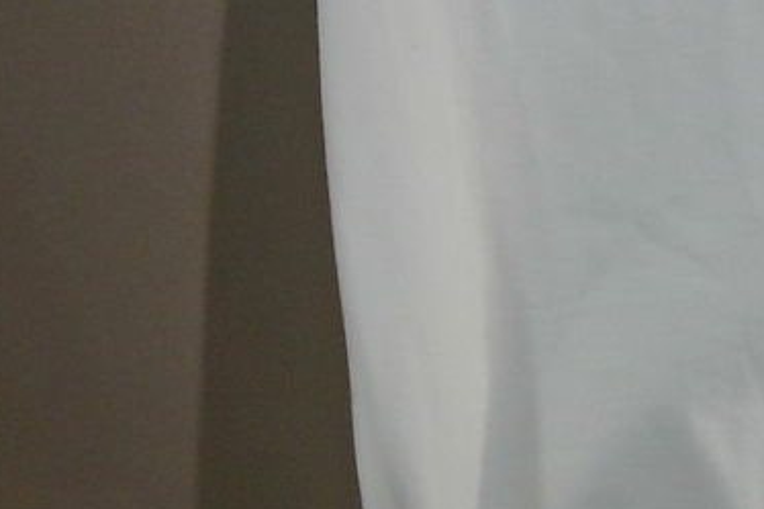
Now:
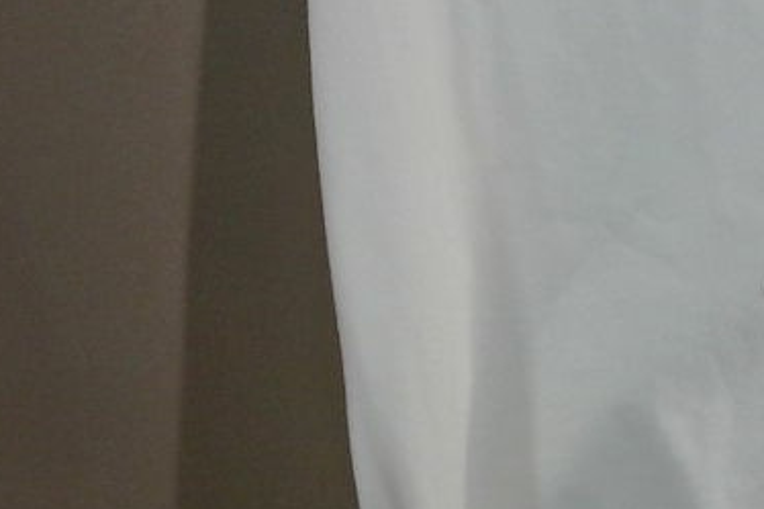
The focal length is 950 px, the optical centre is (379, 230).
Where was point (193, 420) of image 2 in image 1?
[217, 422]
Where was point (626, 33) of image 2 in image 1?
[655, 30]
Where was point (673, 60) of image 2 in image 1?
[703, 56]
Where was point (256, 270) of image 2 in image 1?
[281, 270]
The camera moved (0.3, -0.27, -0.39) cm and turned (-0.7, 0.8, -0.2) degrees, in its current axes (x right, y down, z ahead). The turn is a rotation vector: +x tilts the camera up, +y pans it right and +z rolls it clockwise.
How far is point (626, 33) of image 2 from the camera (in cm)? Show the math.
In image 1: (655, 30)
Lens distortion: small
With the camera's turn undone = (655, 30) rotated by (0.7, -0.8, 0.2) degrees = (642, 20)
Shift in x = 642 − 626 = 16 px
Pixels from centre = 642 − 379 = 263 px
Depth = (focal length × move right − pixels from centre × move ahead) / shift = (950 × 0.3 − 263 × (-0.39)) / 16 = (285 − (-102.57)) / 16 = 387.57 / 16 = 24.2 cm
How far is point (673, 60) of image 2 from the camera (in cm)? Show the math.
In image 1: (703, 56)
Lens distortion: small
With the camera's turn undone = (703, 56) rotated by (0.7, -0.8, 0.2) degrees = (690, 46)
Shift in x = 690 − 673 = 17 px
Pixels from centre = 690 − 379 = 311 px
Depth = (focal length × move right − pixels from centre × move ahead) / shift = (950 × 0.3 − 311 × (-0.39)) / 17 = (285 − (-121.29)) / 17 = 406.29 / 17 = 23.9 cm
